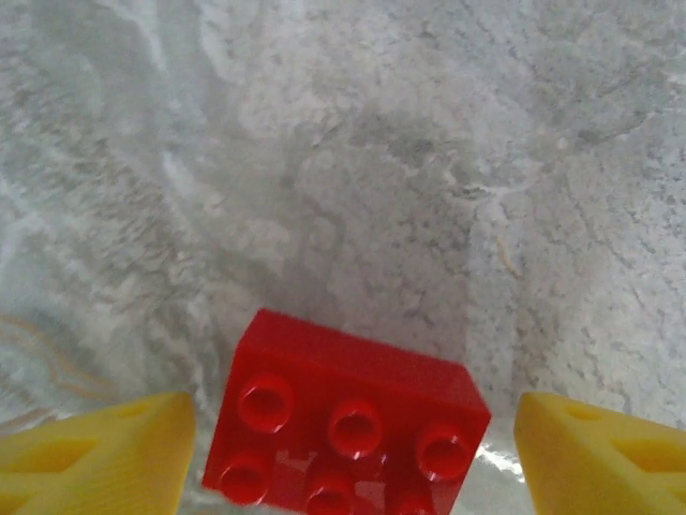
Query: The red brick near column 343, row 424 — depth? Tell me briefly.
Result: Approximately 74 mm.
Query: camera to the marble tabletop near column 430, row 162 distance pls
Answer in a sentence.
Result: That's 85 mm.
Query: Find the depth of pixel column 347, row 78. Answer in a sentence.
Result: It's roughly 82 mm from the lens.
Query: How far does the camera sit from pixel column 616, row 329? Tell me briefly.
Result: Roughly 93 mm from the viewpoint.
